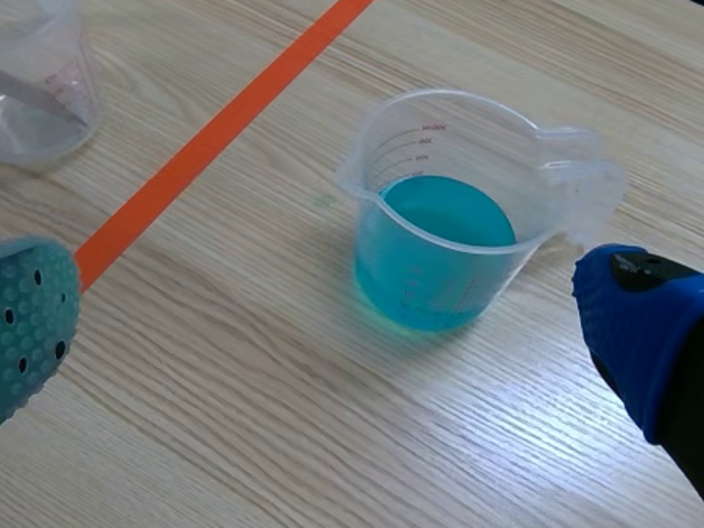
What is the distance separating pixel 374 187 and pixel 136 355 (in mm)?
139

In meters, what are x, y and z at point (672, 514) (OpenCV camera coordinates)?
(0.147, 0.115, 0.272)

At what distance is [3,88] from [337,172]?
0.556 ft

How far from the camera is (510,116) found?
0.276 meters

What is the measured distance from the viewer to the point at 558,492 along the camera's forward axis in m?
0.274

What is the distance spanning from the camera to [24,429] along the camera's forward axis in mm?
277

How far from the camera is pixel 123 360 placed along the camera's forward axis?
0.966 ft

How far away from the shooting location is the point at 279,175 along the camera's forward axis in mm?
352

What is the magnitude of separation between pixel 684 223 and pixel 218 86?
29.7 centimetres

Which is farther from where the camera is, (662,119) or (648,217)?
(662,119)

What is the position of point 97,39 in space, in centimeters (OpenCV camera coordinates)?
(-16.5, -14.5, 39.7)

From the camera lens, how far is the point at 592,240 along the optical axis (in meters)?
0.343

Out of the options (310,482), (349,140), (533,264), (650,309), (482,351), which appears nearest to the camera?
(650,309)

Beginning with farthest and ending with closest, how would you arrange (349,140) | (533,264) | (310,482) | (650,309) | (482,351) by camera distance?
(349,140) → (533,264) → (482,351) → (310,482) → (650,309)

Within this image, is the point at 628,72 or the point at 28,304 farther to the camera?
the point at 628,72

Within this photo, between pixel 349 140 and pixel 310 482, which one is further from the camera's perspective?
pixel 349 140

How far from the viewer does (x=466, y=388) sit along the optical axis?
0.971 feet

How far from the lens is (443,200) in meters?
0.309

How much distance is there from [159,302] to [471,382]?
0.159 m

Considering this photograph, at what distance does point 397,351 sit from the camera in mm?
304

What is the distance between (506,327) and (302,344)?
10.5cm

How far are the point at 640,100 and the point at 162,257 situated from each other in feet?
1.062

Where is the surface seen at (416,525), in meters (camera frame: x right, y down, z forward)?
(0.028, 0.114, 0.265)
